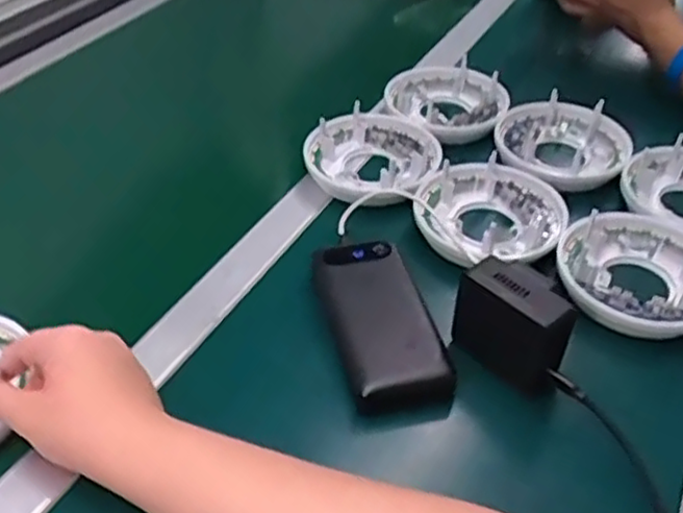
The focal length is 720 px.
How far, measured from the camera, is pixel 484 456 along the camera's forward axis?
516 mm

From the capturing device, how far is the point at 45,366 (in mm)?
447

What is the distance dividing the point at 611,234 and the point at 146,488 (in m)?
0.424

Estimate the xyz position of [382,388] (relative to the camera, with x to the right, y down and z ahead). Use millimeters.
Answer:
(28, 88, 484)

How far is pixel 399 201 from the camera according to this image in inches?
24.72

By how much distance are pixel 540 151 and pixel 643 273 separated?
0.620 ft

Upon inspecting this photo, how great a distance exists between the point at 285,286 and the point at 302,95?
78.7 centimetres

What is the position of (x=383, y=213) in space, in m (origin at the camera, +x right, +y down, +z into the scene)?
(0.038, -0.039, 0.647)

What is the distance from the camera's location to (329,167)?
70.1cm

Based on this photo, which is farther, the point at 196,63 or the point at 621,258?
the point at 196,63

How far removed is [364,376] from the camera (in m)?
0.493

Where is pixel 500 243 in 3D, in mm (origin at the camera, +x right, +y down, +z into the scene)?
(136, -11, 620)

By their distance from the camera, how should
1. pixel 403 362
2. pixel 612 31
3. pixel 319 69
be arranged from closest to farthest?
pixel 403 362 < pixel 612 31 < pixel 319 69

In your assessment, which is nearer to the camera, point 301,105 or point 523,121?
point 523,121

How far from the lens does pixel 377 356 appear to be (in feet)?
1.644

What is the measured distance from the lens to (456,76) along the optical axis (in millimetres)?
813

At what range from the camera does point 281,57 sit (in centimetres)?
126.8

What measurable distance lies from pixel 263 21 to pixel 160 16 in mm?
202

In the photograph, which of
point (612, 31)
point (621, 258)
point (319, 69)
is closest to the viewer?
point (621, 258)

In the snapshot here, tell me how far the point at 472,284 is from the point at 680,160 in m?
0.314

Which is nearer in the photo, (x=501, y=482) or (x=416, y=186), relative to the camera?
(x=501, y=482)

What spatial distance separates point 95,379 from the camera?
43.8cm

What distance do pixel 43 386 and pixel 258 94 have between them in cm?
96.6
